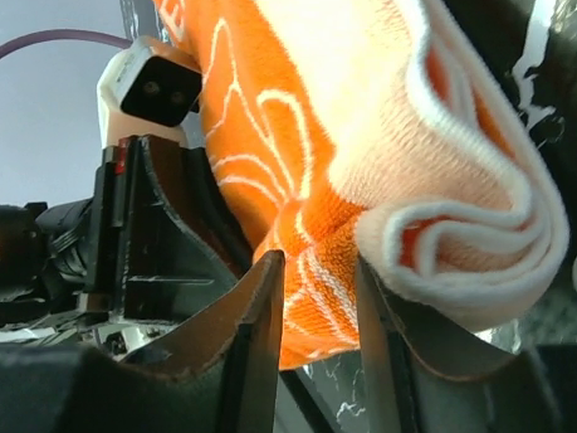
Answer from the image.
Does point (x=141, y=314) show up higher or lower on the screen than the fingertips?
Lower.
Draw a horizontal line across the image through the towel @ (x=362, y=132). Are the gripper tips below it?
Yes.
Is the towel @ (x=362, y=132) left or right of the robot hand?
Right.
